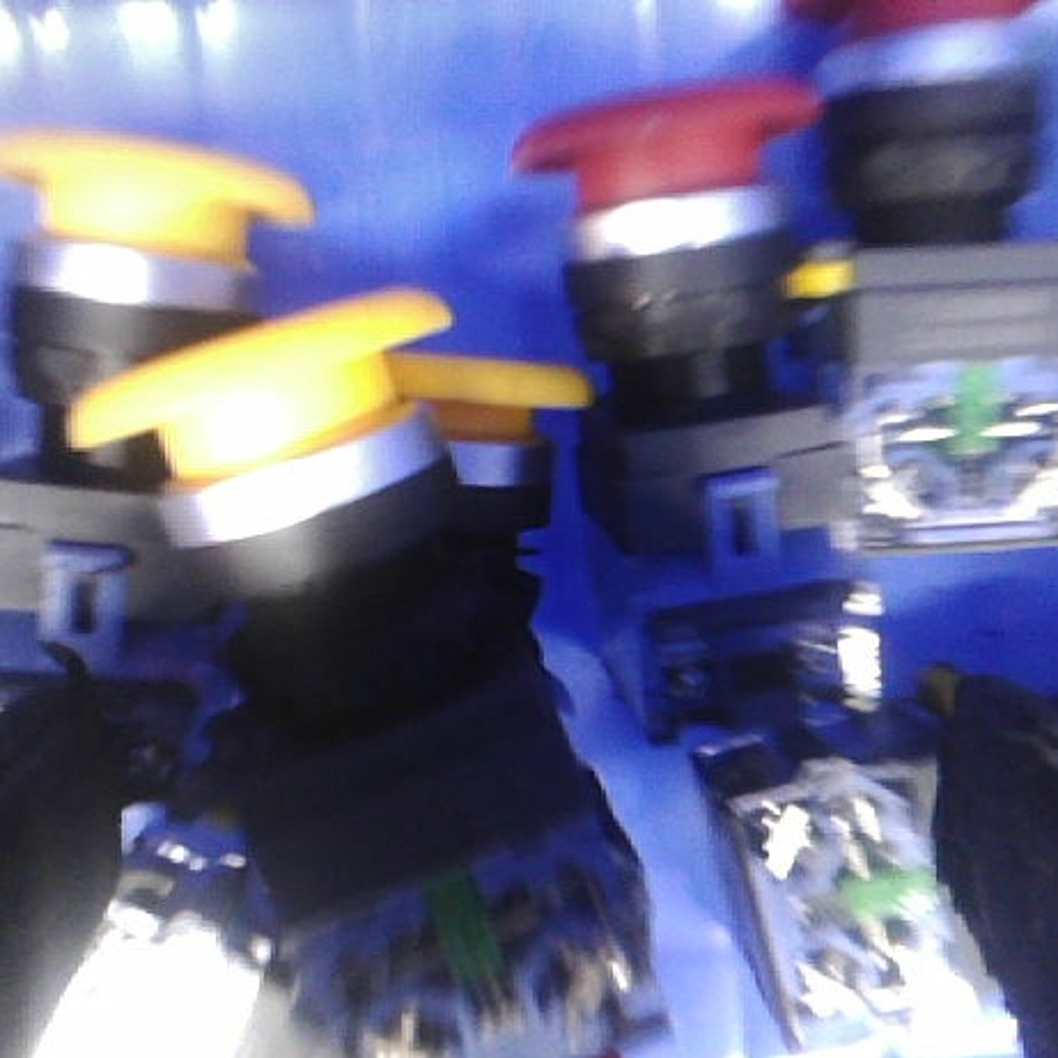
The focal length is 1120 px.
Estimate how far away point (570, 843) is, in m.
0.108
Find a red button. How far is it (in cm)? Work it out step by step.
Pixel: (675, 138)
Endpoints: (516, 168), (815, 118)
Apparent span = √((815 − 516)² + (168 − 118)²) = 303 px
Actual span ≈ 3.6 cm
Distance = focal length × actual span / apparent span = 1120 × 3.6 / 303 = 13.3 cm
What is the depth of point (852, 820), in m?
0.143
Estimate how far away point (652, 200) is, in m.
0.132
